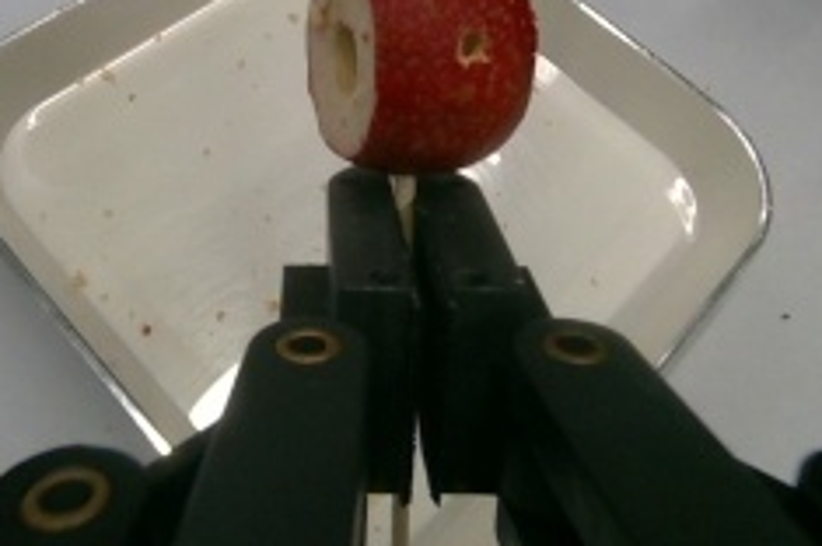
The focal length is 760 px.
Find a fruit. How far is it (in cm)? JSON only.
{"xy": [424, 43], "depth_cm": 8.0}
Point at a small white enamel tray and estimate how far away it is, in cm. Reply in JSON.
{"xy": [141, 166], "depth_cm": 18.0}
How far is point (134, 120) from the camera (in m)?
0.19
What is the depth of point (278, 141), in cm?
18.7
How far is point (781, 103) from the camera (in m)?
0.22
